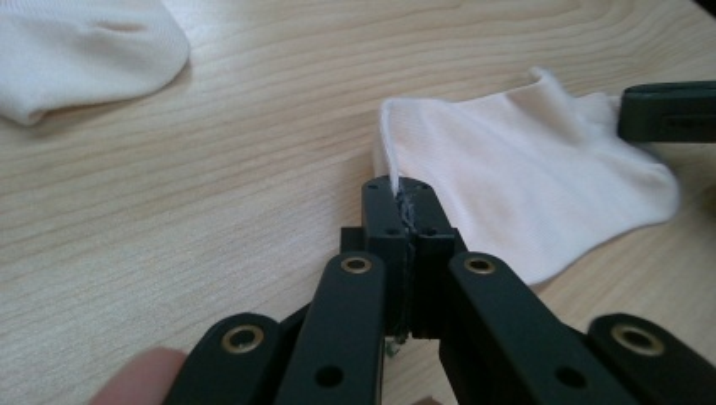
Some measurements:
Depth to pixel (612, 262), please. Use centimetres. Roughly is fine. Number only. 15
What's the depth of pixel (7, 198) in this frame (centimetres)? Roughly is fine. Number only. 9
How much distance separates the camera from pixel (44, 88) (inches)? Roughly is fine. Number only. 4
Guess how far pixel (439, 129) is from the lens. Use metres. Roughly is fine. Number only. 0.15
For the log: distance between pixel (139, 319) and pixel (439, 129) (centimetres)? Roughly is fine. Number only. 12
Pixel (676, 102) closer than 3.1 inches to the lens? No.
